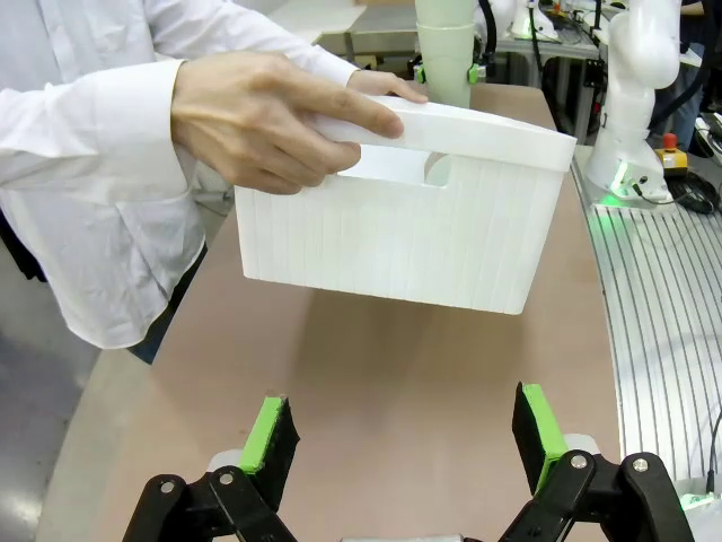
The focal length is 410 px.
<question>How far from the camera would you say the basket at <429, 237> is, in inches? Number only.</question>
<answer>11.9</answer>
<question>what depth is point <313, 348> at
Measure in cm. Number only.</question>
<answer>50.2</answer>
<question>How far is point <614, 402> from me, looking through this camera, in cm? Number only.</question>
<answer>40.0</answer>
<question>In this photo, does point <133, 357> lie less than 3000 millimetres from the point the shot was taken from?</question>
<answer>yes</answer>
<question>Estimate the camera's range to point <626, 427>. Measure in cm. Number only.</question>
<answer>50.0</answer>
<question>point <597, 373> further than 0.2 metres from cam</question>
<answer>yes</answer>
